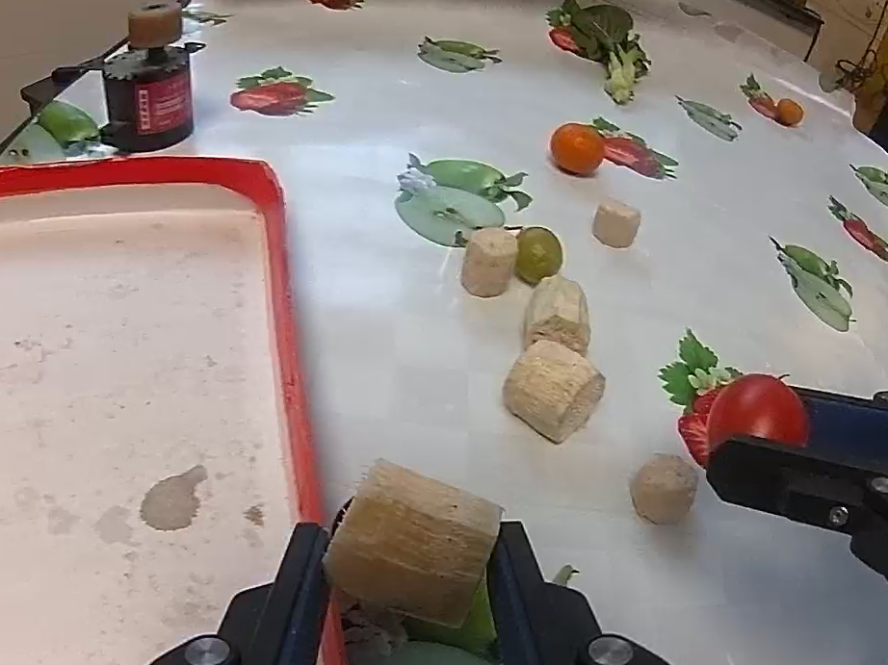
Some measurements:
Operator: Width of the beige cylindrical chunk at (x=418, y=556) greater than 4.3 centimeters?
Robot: nope
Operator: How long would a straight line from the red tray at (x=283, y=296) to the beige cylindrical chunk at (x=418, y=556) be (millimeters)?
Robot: about 140 millimeters
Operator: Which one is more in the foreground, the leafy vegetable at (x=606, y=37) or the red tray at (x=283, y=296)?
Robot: the red tray
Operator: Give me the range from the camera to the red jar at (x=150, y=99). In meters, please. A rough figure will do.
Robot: about 0.30 meters
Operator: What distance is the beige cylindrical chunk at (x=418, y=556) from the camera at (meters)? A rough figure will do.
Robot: about 0.11 meters
